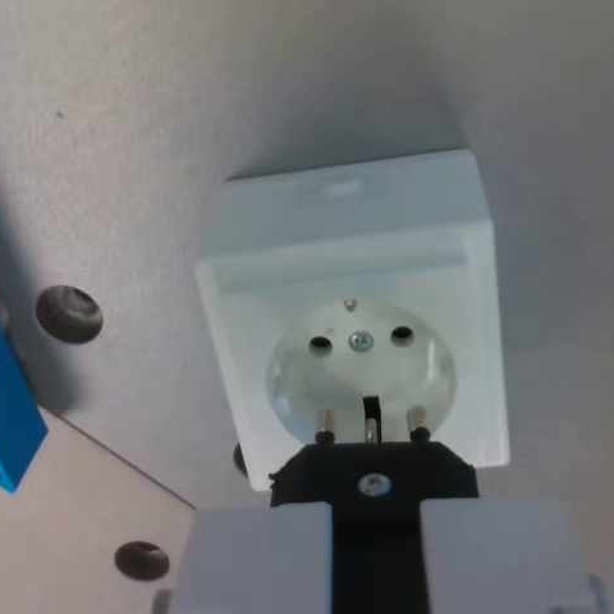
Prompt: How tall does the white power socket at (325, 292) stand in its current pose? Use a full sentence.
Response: The white power socket at (325, 292) rises 5.2 cm from the table.

